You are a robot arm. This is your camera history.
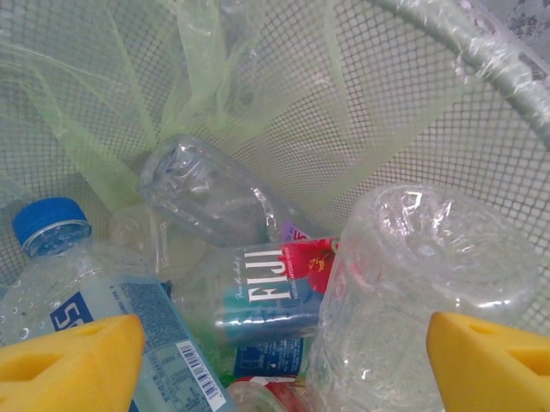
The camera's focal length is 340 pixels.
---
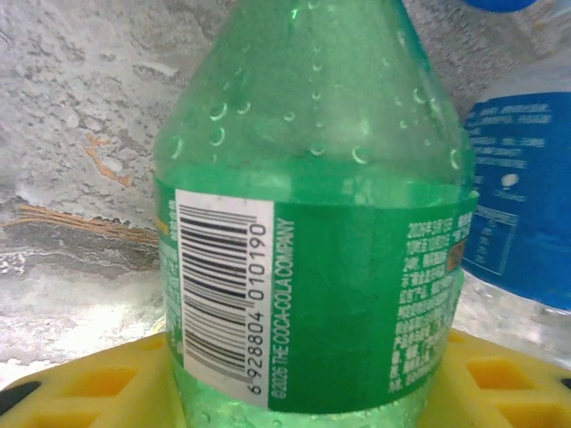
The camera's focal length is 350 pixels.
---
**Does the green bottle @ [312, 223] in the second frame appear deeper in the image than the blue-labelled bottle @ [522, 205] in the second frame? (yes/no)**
No.

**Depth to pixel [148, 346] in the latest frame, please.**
About 7.8 cm.

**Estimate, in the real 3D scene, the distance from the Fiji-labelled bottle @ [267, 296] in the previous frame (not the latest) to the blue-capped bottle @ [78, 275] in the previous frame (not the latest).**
About 9.8 cm.

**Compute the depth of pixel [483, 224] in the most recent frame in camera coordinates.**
About 8.8 cm.

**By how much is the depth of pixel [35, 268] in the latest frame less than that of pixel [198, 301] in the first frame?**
10.4 cm.

